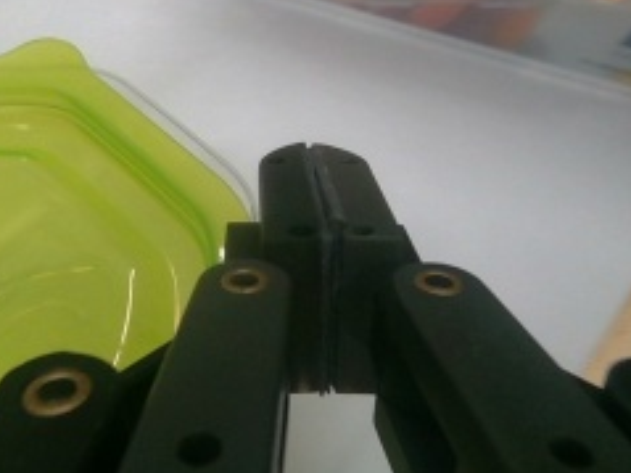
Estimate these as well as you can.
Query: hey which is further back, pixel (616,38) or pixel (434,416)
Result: pixel (616,38)
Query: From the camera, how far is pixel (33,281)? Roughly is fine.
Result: 152 millimeters
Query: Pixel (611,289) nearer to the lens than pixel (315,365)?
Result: no
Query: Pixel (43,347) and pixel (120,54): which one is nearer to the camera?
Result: pixel (43,347)
